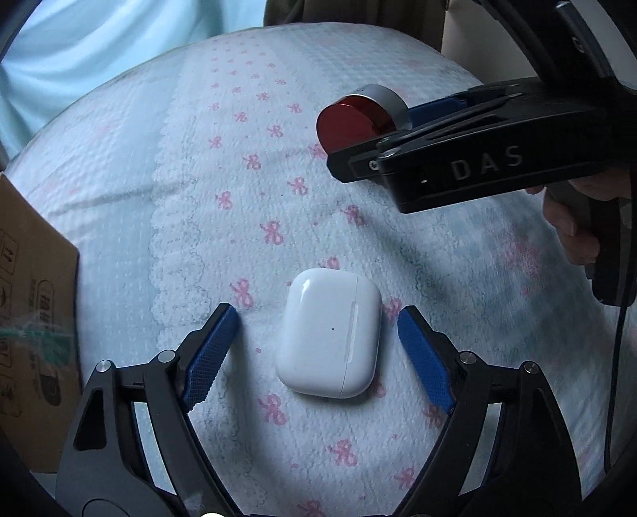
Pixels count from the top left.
[request] distance from camera to pixel [145, 125]? Tell me briefly.
[reply] Close to 17.7 centimetres.
[request] does pixel [219, 204] exceed 8 centimetres in distance from the camera
Return a boolean.
[reply] True
[request] Can you tell how far pixel [254, 177] is from the camera? Tell me briefly.
[reply] Estimated at 14.2 centimetres.
[request] Find the distance between pixel [134, 281] and the camera. Tell me briefly.
[reply] Close to 10.6 centimetres.
[request] What depth would a depth sensor at the camera report for pixel [173, 227]? Answer in a sentence.
[reply] Pixel [173, 227] sits about 12.3 centimetres away.
[request] What's the length of the vector from pixel [173, 227] to pixel [404, 355]? Tell me briefly.
[reply] approx 13.8 centimetres
